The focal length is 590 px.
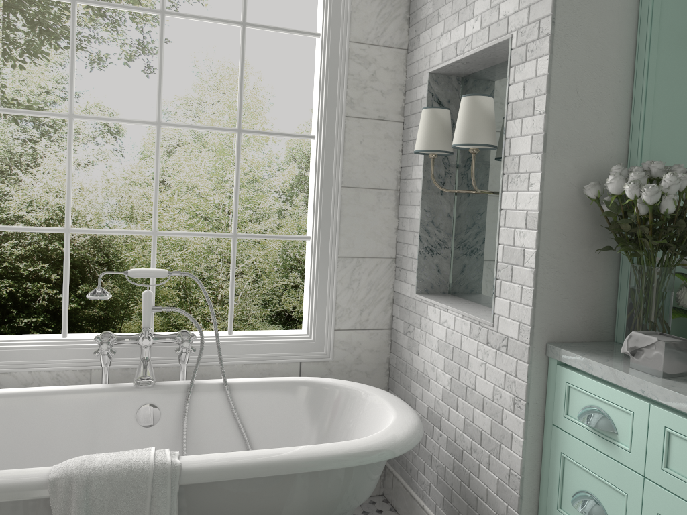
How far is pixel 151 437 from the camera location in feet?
8.41

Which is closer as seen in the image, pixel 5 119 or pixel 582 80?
pixel 582 80

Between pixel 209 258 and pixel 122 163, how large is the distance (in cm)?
164

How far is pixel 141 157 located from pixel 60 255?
157 centimetres

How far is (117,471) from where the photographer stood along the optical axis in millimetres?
1745

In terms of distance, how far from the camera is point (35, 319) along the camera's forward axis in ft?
24.0

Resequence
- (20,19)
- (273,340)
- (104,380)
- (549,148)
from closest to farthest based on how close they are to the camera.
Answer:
(549,148) → (104,380) → (273,340) → (20,19)

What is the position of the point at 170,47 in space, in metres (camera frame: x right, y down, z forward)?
(-2.21, -2.37, 7.60)

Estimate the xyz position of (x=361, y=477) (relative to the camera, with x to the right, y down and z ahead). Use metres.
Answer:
(0.07, 0.88, 2.14)

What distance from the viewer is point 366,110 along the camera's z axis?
3105 millimetres

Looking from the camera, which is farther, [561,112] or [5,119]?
[5,119]

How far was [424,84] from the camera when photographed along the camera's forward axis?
295 cm

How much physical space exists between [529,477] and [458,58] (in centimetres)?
172

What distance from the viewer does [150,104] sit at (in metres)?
7.57

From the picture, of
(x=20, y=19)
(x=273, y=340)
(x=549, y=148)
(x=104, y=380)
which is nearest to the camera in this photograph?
(x=549, y=148)

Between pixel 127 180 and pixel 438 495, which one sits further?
pixel 127 180

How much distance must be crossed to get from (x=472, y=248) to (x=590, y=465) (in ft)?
3.78

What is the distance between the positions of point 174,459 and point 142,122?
1608 mm

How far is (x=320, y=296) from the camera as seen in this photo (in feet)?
10.1

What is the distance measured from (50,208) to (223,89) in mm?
2620

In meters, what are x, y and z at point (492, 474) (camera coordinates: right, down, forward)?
(0.57, 0.92, 2.26)

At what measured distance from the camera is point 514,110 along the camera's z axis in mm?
2202

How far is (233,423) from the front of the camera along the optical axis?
8.78 ft
